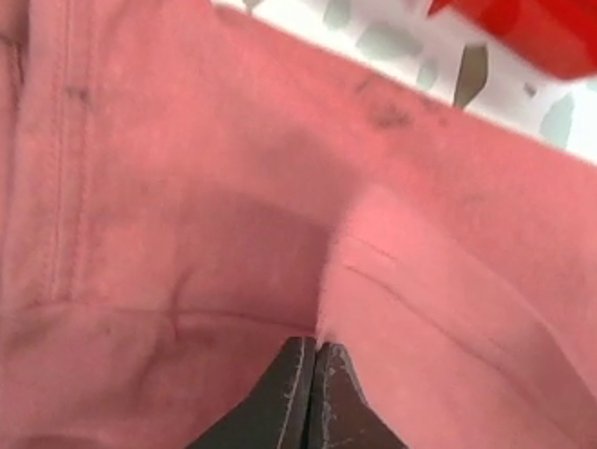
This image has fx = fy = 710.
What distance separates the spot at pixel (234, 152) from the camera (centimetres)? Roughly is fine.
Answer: approximately 20 centimetres
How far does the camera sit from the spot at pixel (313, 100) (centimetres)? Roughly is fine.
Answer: approximately 20 centimetres
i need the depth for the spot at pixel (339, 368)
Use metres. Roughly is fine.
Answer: approximately 0.12 metres
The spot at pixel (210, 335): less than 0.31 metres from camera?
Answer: yes
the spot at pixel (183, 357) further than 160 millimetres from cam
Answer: yes
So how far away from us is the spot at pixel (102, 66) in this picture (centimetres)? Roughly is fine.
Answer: approximately 18 centimetres
